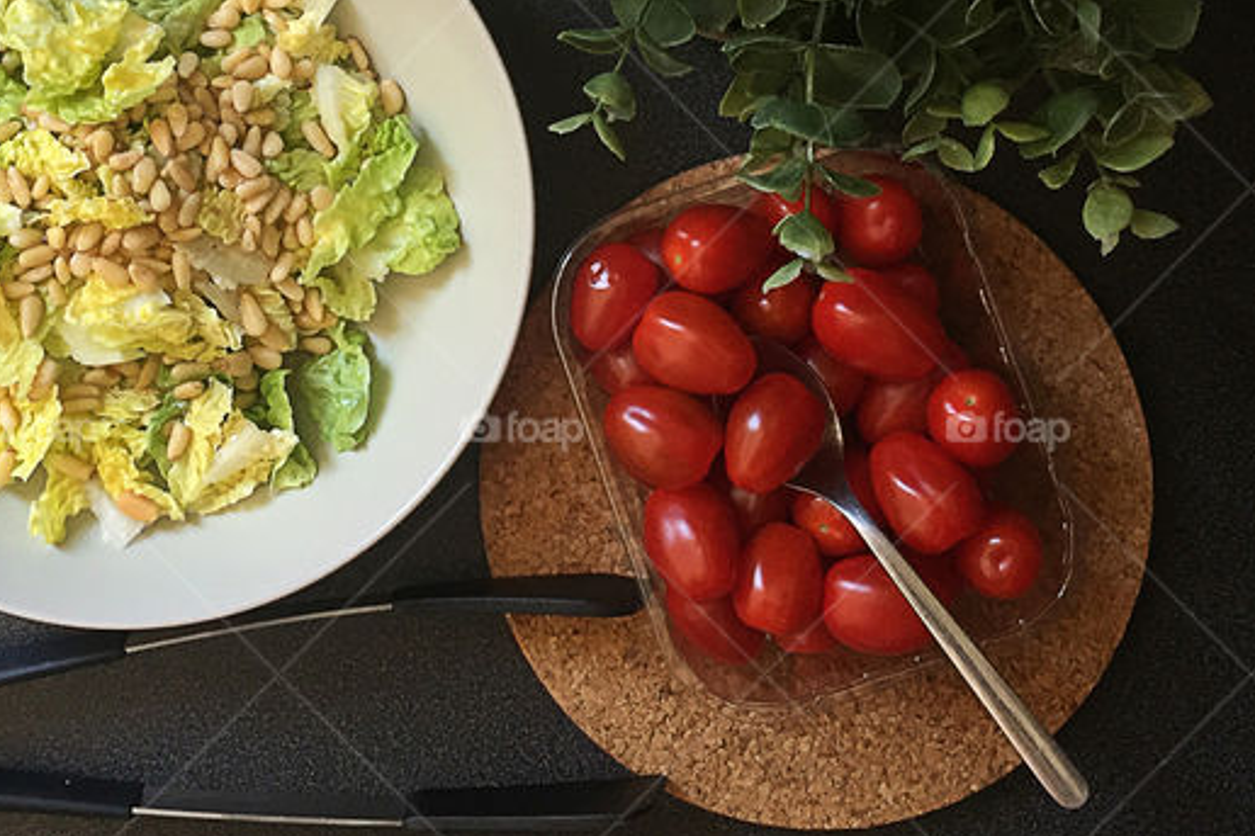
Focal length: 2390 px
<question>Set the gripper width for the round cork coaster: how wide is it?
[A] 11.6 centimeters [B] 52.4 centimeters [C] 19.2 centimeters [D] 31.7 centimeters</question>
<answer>C</answer>
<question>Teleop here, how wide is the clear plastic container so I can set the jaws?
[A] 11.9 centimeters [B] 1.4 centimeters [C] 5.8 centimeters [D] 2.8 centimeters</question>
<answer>A</answer>
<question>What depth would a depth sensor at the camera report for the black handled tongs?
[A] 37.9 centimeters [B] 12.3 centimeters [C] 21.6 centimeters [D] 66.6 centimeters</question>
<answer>D</answer>
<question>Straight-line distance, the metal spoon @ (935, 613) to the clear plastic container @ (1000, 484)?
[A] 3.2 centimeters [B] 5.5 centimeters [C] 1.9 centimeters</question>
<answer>B</answer>
